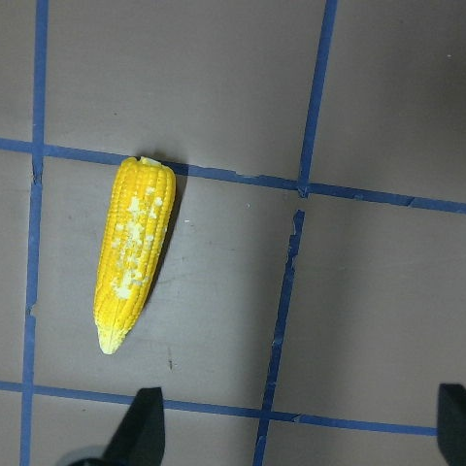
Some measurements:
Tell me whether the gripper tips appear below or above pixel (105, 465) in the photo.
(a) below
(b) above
(b) above
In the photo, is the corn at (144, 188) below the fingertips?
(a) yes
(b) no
(b) no
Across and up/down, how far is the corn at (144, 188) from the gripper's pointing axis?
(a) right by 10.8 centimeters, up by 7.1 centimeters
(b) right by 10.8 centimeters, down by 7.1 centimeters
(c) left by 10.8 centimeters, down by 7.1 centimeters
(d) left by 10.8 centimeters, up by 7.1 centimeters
(d) left by 10.8 centimeters, up by 7.1 centimeters
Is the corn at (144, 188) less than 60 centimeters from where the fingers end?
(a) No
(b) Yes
(b) Yes
